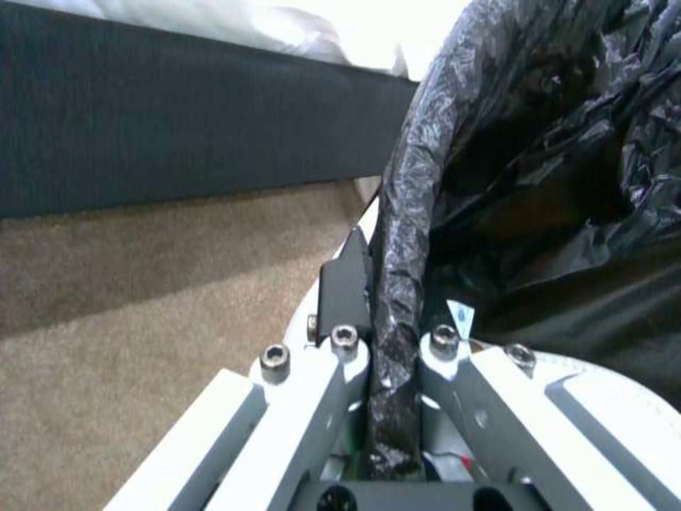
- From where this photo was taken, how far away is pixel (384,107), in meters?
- Around 0.49 meters.
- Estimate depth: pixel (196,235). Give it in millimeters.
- Around 613 millimeters.
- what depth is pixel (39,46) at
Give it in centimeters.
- Around 25 centimeters.
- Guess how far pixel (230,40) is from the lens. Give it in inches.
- Around 13 inches.
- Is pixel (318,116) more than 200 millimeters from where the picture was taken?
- Yes.
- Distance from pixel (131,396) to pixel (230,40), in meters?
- Around 0.36 meters.
